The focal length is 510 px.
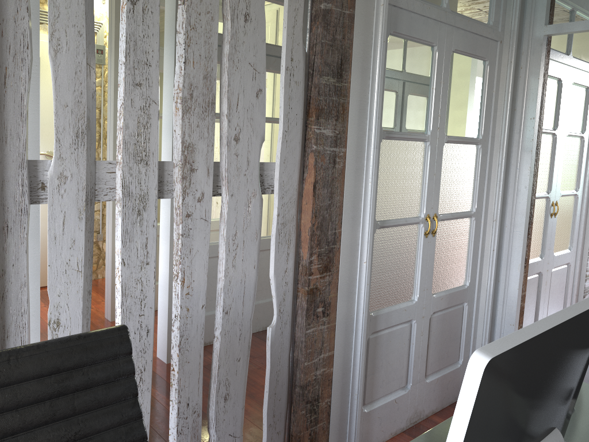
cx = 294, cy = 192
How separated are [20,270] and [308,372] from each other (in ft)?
3.87

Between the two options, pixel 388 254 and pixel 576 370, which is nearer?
pixel 576 370

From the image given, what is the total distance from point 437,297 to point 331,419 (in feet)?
2.99

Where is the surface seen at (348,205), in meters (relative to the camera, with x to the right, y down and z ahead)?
(0.22, 0.05, 2.11)

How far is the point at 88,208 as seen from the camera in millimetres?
1448

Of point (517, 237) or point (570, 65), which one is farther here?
point (570, 65)

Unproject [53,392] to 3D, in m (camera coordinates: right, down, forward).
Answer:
(-0.52, 0.43, 1.09)

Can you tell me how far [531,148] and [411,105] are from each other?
3.15 feet

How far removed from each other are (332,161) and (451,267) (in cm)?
121

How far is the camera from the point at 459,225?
2.83 meters

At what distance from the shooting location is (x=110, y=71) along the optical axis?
382 centimetres

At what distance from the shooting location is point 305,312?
2010 millimetres

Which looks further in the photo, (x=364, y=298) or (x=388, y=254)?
(x=388, y=254)

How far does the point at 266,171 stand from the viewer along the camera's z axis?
188cm

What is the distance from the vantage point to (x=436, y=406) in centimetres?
285

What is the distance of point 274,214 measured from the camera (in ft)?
6.29

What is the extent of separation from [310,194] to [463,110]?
121cm

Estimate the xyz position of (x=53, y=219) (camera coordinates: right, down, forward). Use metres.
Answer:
(-0.65, 0.07, 1.38)

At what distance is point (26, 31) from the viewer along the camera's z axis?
1.29 metres

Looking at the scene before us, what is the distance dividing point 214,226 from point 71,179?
125 inches

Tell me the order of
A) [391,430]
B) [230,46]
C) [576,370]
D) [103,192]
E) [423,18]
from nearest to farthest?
[576,370] < [103,192] < [230,46] < [423,18] < [391,430]

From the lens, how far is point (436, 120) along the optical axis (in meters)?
2.54

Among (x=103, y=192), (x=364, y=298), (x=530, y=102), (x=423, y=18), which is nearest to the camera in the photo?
(x=103, y=192)
